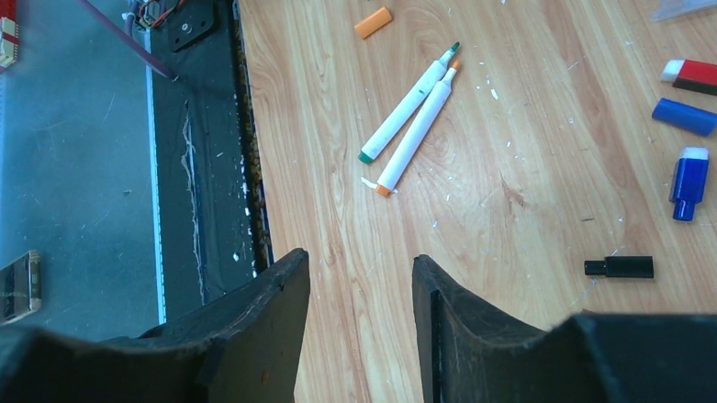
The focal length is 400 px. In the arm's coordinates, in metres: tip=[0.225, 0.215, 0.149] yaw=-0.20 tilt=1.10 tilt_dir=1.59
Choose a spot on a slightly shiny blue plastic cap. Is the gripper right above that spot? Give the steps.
Slightly shiny blue plastic cap: pixel (696, 119)
Going straight down, the gripper lands at: (446, 270)
Gap right in the picture ≈ 0.146 m
Gap up in the picture ≈ 0.080 m
Picture right, in the arm's axes = (cos(yaw), sin(yaw)) = (cos(-0.20), sin(-0.20)) = (0.980, -0.199)
Picture up, in the arm's axes = (-sin(yaw), cos(yaw)) = (0.199, 0.980)
Move = gap right × picture right + gap up × picture up = 0.146 × (0.980, -0.199) + 0.080 × (0.199, 0.980) = (0.159, 0.049) m
Goal = tip + move = (0.225, 0.215) + (0.159, 0.049) = (0.384, 0.264) m
Length of the move = √(0.159² + 0.049²) = 0.166 m
Lined up (within 0.02 m)? 0.166 ≥ 0.02, so no
